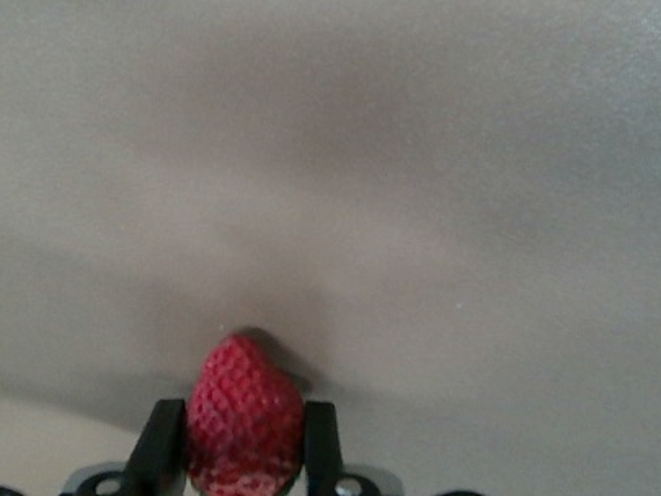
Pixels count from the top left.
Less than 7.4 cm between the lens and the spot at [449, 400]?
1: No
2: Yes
1
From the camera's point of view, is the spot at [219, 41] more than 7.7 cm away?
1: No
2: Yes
2
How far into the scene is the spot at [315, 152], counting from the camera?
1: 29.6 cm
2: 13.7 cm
2
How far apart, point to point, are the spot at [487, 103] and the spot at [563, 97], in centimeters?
1.6 cm
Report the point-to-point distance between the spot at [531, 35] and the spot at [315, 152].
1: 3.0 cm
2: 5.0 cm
2
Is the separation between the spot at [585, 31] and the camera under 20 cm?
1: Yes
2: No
1
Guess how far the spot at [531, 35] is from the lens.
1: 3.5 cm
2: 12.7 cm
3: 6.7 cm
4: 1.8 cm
2
